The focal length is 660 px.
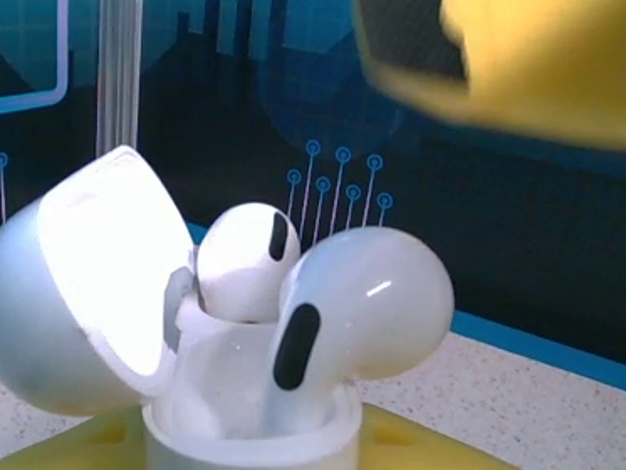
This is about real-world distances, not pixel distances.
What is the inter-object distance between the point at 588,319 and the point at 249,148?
0.401m

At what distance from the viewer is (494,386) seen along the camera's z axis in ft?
1.896

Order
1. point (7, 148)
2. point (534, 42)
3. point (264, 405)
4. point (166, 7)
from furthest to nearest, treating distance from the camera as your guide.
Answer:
point (166, 7)
point (7, 148)
point (534, 42)
point (264, 405)

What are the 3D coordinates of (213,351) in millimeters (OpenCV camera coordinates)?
(-10, 11, 63)

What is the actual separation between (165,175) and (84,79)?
0.516 ft

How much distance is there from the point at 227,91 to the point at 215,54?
45 mm

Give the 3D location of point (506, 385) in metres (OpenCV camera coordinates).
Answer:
(0.162, 0.127, 0.581)

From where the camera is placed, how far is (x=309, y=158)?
0.740 metres

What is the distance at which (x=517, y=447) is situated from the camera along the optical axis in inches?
19.94

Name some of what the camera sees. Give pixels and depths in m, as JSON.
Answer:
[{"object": "charging case", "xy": [249, 457], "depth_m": 0.055}]

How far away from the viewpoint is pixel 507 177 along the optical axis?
65.6 centimetres

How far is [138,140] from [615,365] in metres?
0.599

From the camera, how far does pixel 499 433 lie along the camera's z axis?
0.518m

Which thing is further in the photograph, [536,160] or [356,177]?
[356,177]

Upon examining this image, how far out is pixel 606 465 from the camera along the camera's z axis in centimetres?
50.3

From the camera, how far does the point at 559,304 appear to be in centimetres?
67.1

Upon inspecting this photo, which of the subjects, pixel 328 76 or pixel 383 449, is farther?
pixel 328 76

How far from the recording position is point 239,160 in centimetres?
78.2
